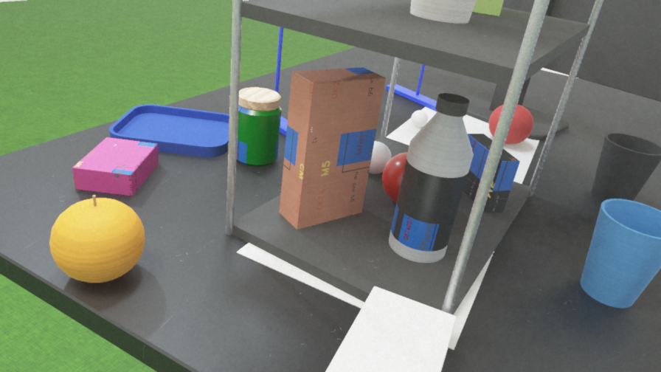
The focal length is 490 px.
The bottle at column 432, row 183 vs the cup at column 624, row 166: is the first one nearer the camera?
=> Yes.
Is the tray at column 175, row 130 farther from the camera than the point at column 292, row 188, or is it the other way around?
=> The tray at column 175, row 130.
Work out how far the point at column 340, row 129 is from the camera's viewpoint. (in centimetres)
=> 51.5cm.
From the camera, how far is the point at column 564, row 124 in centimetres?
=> 102.4cm.
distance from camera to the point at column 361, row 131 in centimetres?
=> 53.4cm.
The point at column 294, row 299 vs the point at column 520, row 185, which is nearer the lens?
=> The point at column 294, row 299.
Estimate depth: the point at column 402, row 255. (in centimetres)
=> 52.6cm.
